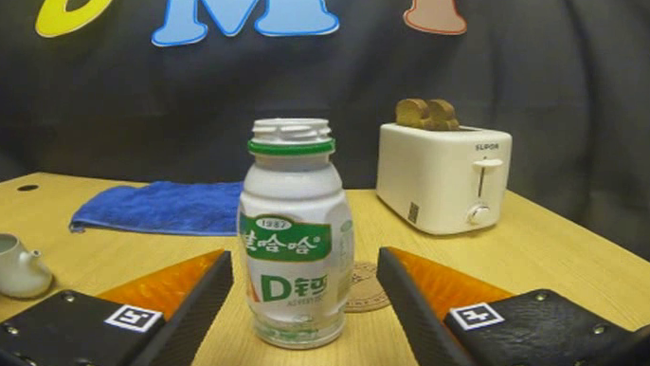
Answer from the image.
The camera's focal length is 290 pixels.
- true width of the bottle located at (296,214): 5.7 centimeters
